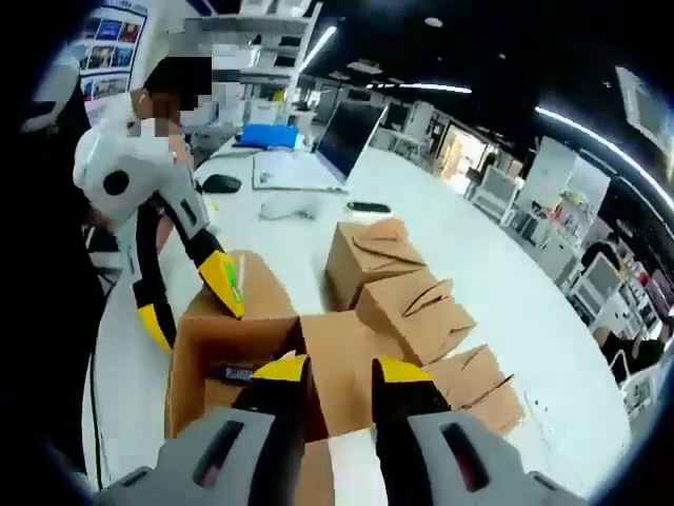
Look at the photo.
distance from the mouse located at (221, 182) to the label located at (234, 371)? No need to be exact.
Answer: Best guess: 43 cm.
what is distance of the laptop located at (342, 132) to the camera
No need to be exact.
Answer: It's about 64 cm away.
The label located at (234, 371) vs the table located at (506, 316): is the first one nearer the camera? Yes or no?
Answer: Yes.
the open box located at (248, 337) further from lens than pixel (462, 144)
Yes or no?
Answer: No.
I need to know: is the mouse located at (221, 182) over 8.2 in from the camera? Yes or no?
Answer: Yes.
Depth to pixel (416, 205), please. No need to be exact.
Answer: Approximately 69 cm.
